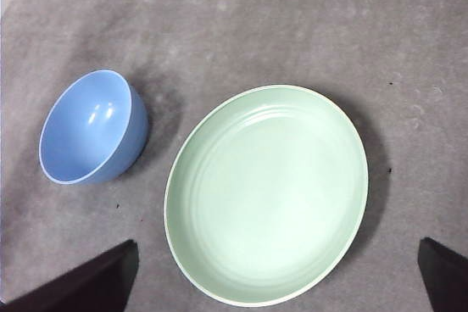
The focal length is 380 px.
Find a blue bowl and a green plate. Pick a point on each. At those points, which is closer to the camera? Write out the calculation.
Blue bowl: at (93, 136), depth: about 47.0 cm
Green plate: at (266, 190), depth: about 36.0 cm
Depths: 36.0 < 47.0
Answer: green plate
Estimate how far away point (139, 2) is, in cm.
55.1
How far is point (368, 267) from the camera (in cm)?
30.1
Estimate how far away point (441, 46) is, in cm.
33.7
